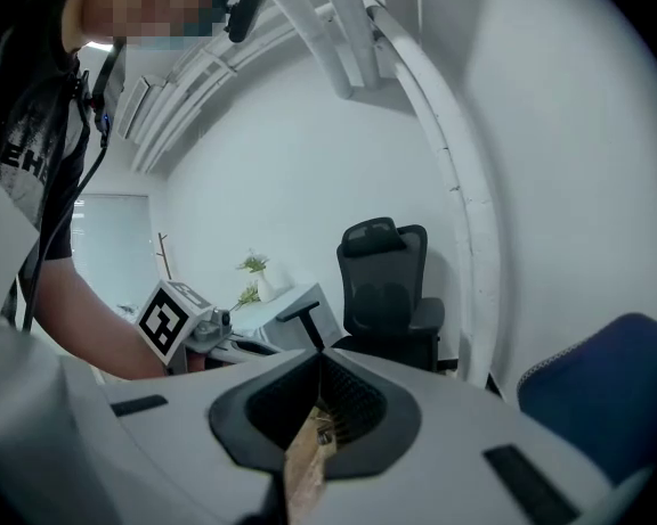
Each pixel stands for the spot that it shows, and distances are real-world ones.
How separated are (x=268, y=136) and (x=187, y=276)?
1918mm

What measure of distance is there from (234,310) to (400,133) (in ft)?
4.96

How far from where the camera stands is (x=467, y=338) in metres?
0.59

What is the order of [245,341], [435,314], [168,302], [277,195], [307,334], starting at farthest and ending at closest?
[277,195], [307,334], [435,314], [245,341], [168,302]

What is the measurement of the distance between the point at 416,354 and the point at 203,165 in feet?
7.98

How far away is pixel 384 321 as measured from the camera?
2.809 ft

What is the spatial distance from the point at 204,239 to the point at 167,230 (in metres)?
1.07

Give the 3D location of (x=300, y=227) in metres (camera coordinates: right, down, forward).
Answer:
(-0.194, -0.249, 1.183)

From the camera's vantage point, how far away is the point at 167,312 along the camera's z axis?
13.0 centimetres

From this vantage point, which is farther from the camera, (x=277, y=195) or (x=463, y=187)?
(x=277, y=195)

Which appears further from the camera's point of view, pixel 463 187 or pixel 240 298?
pixel 240 298

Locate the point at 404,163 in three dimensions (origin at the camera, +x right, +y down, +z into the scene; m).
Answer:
(0.446, -0.578, 0.896)

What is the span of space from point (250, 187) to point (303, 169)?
1.668ft

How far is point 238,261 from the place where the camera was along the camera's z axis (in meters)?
1.44

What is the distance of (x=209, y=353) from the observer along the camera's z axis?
0.14 metres

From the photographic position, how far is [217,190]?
56.65 inches

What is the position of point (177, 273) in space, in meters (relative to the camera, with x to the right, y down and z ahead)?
(-2.130, 0.147, 1.932)

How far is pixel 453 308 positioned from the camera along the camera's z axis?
90.4 centimetres

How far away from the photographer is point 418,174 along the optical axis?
2.891ft

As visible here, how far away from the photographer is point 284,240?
4.074 feet

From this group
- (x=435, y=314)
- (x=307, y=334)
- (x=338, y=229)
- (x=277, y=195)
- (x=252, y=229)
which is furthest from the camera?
(x=252, y=229)

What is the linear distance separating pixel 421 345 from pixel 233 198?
173.8 cm
